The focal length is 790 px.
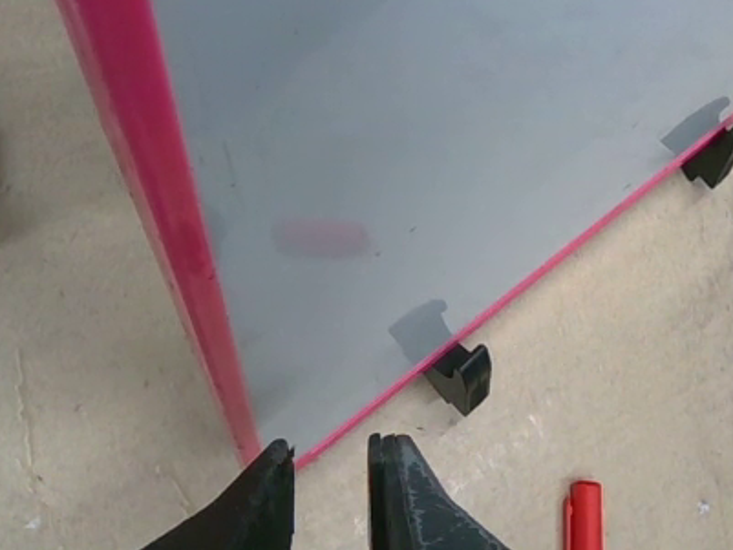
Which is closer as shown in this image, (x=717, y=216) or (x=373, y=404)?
(x=373, y=404)

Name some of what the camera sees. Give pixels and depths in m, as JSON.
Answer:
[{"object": "whiteboard", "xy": [476, 94], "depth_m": 0.123}]

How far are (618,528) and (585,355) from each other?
0.239 feet

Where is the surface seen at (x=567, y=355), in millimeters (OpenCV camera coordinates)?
(80, 32, 311)

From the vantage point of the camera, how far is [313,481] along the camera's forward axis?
271 mm

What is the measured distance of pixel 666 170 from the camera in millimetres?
307

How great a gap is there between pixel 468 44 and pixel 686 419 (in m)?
0.269

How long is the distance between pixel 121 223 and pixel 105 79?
0.194 metres

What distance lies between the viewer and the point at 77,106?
0.255m

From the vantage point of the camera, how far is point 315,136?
0.099m

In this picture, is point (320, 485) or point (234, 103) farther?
point (320, 485)

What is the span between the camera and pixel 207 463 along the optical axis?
0.259 m

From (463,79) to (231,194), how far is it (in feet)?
0.134

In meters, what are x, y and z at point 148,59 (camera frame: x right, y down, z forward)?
(-0.019, -0.019, 0.069)

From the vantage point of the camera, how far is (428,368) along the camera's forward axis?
0.278 metres

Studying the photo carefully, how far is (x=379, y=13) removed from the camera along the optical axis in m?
0.088

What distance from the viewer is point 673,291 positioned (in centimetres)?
33.2

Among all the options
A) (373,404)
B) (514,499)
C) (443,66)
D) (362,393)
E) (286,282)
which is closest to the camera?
(443,66)
